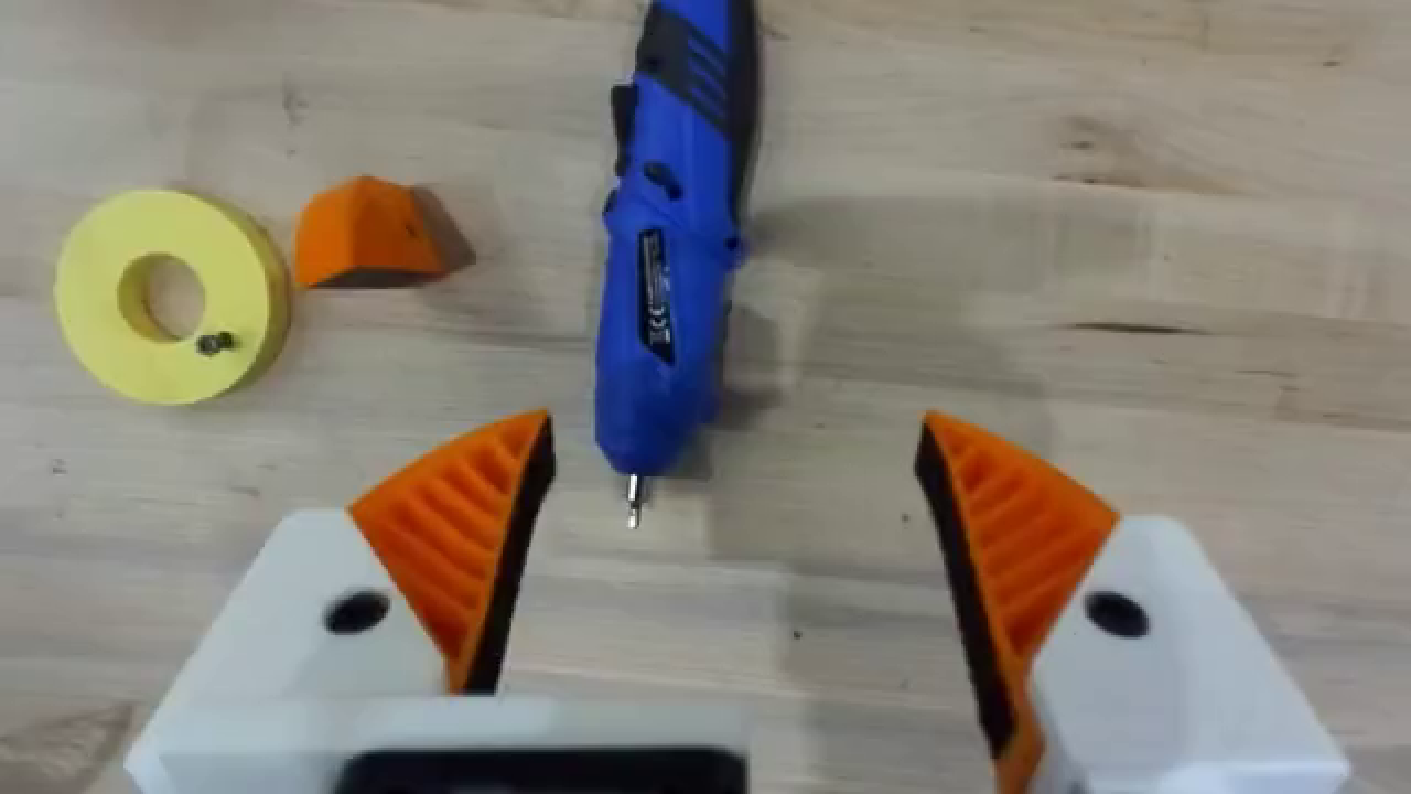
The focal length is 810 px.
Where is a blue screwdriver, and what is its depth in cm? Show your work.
Pixel: (671, 243)
Opposite edges: (606, 255), (738, 264)
Apparent span = √((738 − 606)² + (264 − 255)²) = 132 px
True span ≈ 5.2 cm
Depth = focal length × true span ÷ apparent span = 810 × 5.2 ÷ 132 = 31.9 cm
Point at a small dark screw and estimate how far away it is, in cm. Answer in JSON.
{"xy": [210, 345], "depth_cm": 32.8}
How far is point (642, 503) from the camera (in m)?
0.356
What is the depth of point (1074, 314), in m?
0.349
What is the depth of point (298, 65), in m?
0.337
